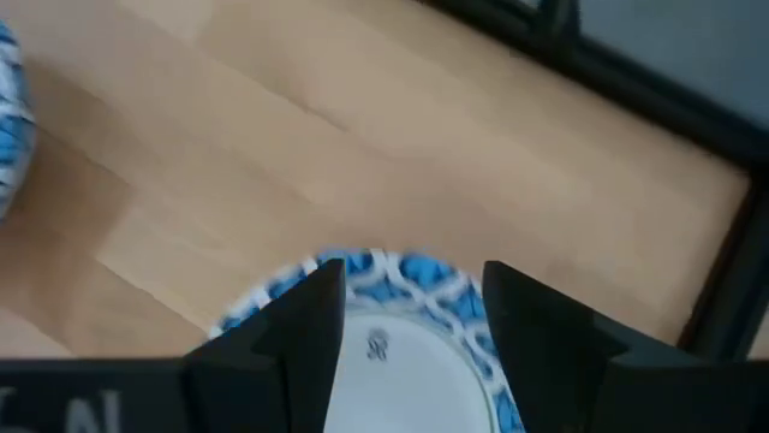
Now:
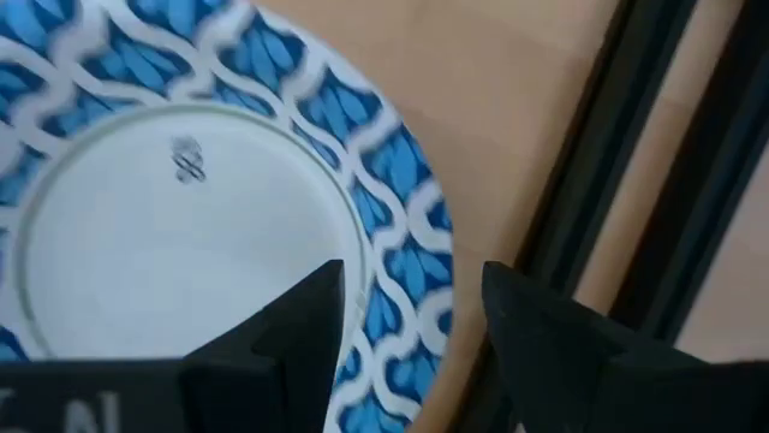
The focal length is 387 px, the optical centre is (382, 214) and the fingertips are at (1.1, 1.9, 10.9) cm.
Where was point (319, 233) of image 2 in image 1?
[463, 415]
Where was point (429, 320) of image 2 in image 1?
out of view
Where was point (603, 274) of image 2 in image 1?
out of view
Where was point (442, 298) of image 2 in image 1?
out of view
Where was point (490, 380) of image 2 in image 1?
out of view
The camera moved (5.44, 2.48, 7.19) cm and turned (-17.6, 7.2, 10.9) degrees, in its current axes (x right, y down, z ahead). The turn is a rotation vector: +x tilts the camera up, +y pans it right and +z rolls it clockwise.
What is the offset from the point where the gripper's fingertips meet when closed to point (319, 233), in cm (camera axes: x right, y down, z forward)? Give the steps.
Match in image 1: (463, 415)
Lens distortion: small
With the camera's turn undone = (463, 415) rotated by (17.6, -7.2, -10.9) degrees = (430, 267)
Disparity in x = 430 - 319 = 111 px
Pixels from centre = 430 - 382 = 48 px
Depth = (focal length * move right - pixels from centre * move ahead) / disparity = (387 * 5.44 - 48 * 7.19) / 111 = (2105.28 - 345.12) / 111 = 1760.16 / 111 = 15.9 cm
Right of the camera = (x - centre x) * depth / focal length = (319 - 382) * 15.9 / 387 = -2.6 cm
Down from the camera = (y - centre y) * depth / focal length = (233 - 214) * 15.9 / 387 = 0.8 cm
From the fingertips = (right, down, depth) - fingertips = (-2.6, 0.8, 15.9) - (1.1, 1.9, 10.9) = (-3.7, -1.1, 5.0) cm
Is that point where the fingertips would close? no
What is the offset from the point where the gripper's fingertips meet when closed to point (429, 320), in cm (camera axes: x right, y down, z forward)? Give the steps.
Match in image 1: out of view, so can't triangulate
Estimated depth: about 13.6 cm
Right of the camera = (x - centre x) * depth / focal length = (429 - 382) * 13.6 / 387 = 1.7 cm
Down from the camera = (y - centre y) * depth / focal length = (320 - 214) * 13.6 / 387 = 3.7 cm
From the fingertips = (right, down, depth) - fingertips = (1.7, 3.7, 13.6) - (1.1, 1.9, 10.9) = (0.6, 1.8, 2.7) cm
Is that point where the fingertips would close? no
